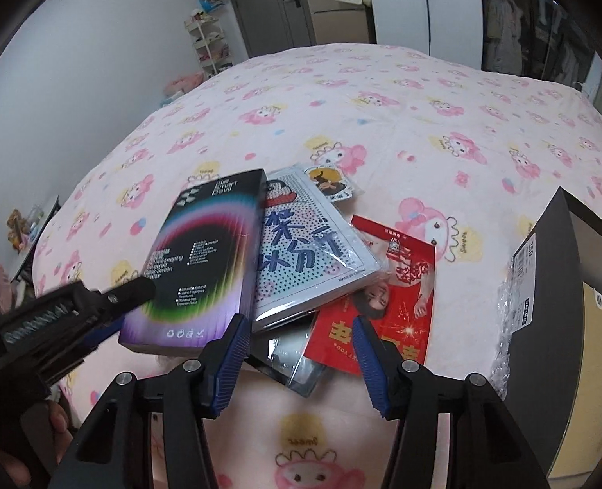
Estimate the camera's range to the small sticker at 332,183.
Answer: 279 mm
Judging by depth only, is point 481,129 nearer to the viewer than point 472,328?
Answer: No
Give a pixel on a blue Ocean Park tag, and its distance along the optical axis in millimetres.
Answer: I can't tell, because I don't see any blue Ocean Park tag.
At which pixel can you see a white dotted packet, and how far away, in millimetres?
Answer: 307,247, 183 mm
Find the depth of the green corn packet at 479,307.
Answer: This photo doesn't show any green corn packet.
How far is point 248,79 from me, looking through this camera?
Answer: 669 mm
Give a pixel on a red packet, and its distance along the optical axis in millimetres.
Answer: 385,290, 177 mm
